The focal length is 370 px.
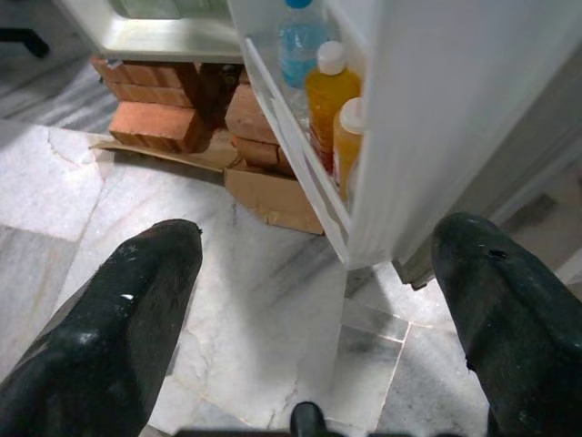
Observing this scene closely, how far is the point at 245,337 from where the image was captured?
74.5 cm

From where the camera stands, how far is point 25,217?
90.6 cm

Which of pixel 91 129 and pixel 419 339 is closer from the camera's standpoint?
pixel 419 339

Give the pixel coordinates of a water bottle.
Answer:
(299, 37)

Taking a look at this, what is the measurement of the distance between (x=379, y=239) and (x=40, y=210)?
0.883m

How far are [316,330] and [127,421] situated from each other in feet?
2.292

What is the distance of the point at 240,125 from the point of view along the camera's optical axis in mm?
730

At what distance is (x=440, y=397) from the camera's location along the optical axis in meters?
0.668

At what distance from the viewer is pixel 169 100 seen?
0.869m

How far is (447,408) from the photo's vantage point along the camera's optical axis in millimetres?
662

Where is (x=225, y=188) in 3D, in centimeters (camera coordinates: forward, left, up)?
(86.9, 15.6, 6.7)

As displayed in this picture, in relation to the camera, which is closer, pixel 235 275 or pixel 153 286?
pixel 153 286

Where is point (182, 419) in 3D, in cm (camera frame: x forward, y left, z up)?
(70.1, 21.0, -38.6)

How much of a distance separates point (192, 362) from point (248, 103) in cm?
52.7

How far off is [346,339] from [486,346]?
2.241 feet

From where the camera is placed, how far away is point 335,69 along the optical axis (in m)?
0.367

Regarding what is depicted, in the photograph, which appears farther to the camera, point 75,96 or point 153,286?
point 75,96

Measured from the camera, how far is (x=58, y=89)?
1024mm
